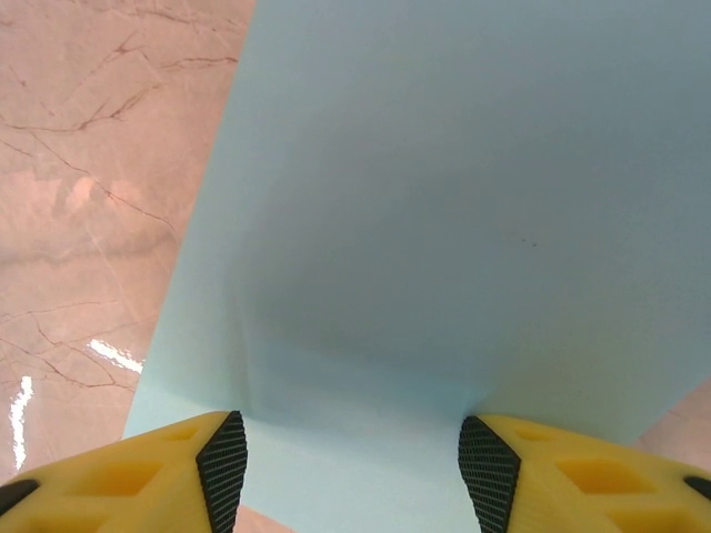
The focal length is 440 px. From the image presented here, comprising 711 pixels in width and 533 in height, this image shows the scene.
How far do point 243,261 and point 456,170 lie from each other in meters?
0.046

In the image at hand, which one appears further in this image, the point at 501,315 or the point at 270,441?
the point at 270,441

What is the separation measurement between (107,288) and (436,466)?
0.086 m

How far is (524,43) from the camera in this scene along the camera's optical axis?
2.53 inches

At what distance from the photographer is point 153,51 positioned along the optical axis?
3.14 inches

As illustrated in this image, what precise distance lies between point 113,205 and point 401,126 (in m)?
0.064

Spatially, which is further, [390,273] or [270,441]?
[270,441]

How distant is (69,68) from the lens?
0.280 ft

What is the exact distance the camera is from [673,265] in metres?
0.070

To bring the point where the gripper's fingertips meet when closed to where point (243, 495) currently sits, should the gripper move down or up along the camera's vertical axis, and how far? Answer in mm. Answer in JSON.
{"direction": "down", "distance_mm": 26}

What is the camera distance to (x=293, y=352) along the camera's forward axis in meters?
0.095

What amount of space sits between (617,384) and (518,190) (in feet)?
0.135

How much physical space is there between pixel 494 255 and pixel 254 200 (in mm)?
46

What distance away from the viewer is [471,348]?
84 millimetres

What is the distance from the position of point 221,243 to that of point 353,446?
2.17 inches

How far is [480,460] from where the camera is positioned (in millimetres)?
85

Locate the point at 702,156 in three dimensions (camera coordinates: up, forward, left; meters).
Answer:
(0.016, 0.063, -0.052)

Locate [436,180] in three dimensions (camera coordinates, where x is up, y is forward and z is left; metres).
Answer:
(0.015, 0.075, -0.015)

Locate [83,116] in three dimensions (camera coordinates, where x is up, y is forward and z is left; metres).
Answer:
(0.031, 0.088, 0.054)

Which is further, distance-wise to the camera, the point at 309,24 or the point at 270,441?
the point at 270,441

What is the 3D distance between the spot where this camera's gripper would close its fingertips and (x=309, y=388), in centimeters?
1.4

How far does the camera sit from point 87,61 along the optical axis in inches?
3.30

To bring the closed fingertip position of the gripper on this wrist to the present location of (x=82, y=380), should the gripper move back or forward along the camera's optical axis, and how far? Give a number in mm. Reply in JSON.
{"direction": "forward", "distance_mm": 23}

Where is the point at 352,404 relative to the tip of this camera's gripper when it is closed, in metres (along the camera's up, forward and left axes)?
(0.005, 0.004, 0.001)

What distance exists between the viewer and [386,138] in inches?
2.93
